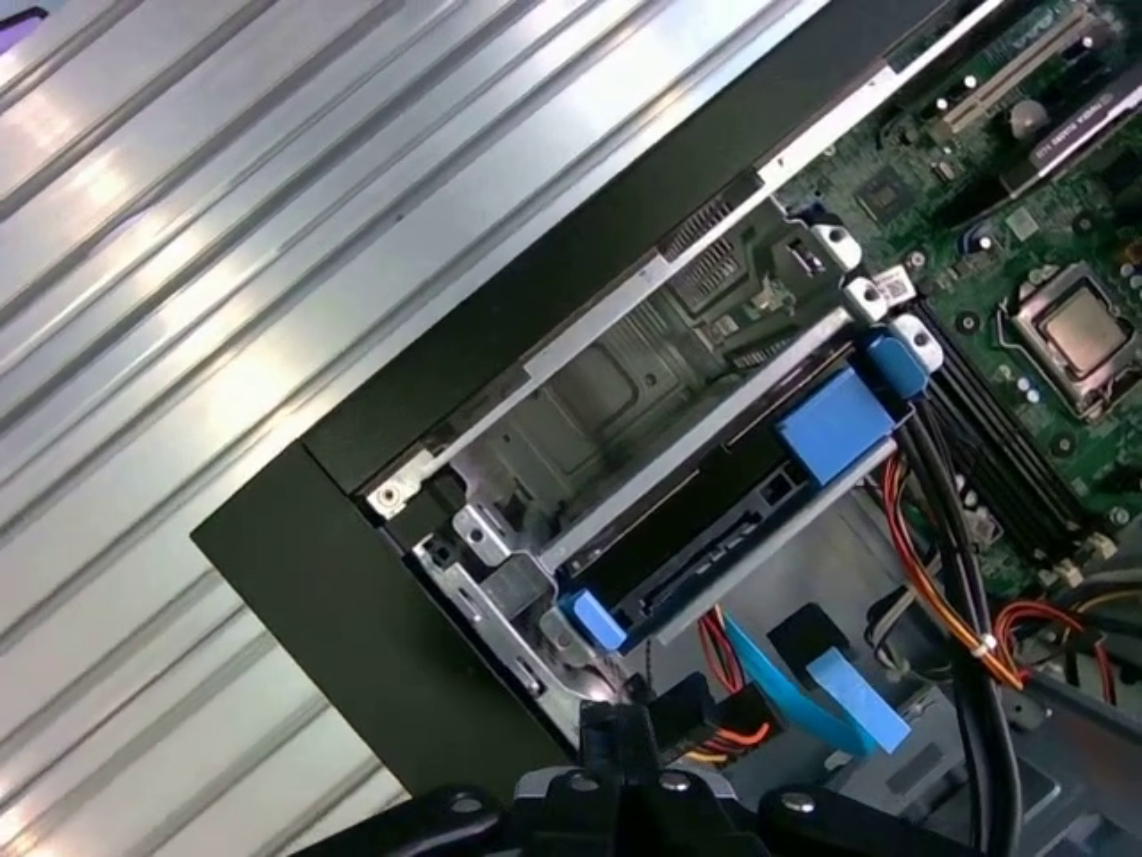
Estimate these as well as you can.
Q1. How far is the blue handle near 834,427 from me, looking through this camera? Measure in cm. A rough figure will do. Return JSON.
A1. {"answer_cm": 19}

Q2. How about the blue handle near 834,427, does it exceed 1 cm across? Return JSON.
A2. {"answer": true}

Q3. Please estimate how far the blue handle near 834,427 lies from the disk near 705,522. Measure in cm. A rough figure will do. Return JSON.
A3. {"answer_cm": 4}

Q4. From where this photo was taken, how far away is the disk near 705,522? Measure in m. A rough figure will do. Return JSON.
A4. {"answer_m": 0.19}

